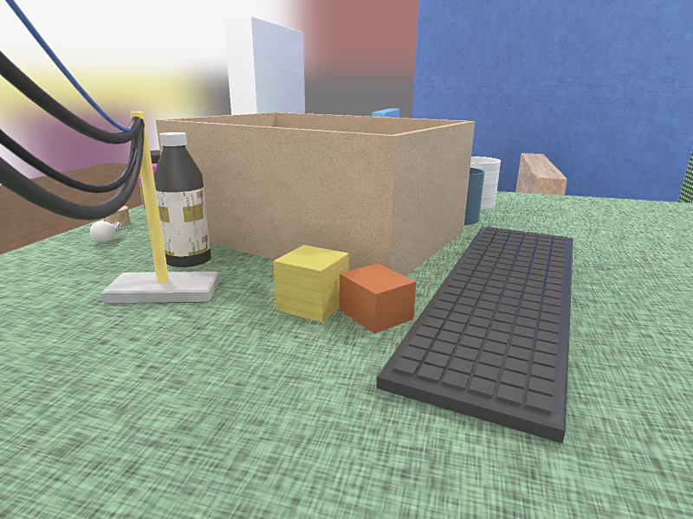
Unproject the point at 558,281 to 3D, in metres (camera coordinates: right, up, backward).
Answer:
(0.233, -0.024, -0.498)

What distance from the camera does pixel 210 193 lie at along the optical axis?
63.0cm

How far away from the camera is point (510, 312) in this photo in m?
0.428

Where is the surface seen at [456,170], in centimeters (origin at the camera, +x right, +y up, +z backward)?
(15.4, 12.5, -63.4)

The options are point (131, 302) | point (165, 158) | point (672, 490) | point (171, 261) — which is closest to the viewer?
point (672, 490)

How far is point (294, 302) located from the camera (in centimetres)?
45.0

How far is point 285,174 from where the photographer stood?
21.54 inches

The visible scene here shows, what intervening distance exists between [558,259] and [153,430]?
48.6 cm

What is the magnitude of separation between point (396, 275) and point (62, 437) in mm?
298

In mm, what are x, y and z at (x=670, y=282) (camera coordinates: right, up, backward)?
(387, -27, -540)

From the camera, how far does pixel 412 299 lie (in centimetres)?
44.1

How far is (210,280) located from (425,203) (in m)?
0.272

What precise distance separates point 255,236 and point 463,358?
346mm

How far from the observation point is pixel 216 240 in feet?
2.144

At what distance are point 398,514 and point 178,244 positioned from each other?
1.402 feet

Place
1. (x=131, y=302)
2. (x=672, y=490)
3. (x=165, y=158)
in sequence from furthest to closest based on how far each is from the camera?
(x=165, y=158)
(x=131, y=302)
(x=672, y=490)

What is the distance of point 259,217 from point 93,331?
9.54 inches

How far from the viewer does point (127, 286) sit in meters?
0.482

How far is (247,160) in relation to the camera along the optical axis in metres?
0.574

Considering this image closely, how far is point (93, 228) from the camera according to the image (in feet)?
2.109

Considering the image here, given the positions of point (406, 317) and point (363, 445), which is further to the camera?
point (406, 317)

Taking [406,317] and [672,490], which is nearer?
[672,490]
